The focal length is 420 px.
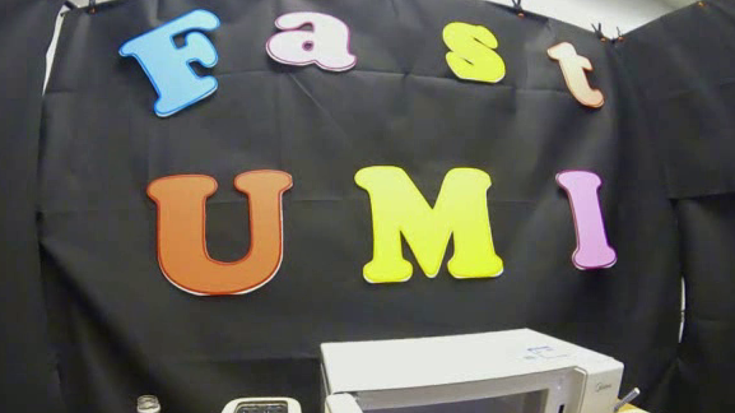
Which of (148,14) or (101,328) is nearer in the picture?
(101,328)

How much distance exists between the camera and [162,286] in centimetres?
71.4

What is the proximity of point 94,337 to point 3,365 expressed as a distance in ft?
0.710

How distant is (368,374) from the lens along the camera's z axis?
0.441 meters

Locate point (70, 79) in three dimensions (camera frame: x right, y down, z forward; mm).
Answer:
(-670, -407, 761)

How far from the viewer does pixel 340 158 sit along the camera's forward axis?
0.896 meters

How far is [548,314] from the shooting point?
2.985 ft

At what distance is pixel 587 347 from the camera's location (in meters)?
0.921

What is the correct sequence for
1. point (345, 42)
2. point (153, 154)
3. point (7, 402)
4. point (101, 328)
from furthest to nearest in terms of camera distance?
1. point (345, 42)
2. point (153, 154)
3. point (101, 328)
4. point (7, 402)

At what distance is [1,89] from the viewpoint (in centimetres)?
57.1

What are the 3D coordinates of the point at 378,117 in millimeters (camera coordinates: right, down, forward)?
(34, -237, 943)

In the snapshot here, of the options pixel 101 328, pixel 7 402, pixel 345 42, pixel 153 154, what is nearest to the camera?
pixel 7 402

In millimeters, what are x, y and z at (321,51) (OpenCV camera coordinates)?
(-88, -444, 953)

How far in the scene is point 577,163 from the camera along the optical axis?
101.5 cm

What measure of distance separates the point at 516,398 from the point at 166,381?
651 millimetres

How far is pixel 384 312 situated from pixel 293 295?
0.197 metres

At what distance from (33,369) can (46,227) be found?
0.340 meters

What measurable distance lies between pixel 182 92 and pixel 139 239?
15.75 inches

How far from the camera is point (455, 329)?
0.857m

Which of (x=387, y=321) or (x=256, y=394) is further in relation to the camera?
(x=387, y=321)

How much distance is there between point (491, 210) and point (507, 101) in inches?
14.25

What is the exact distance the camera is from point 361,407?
0.376 meters

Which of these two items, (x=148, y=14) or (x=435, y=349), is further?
(x=148, y=14)
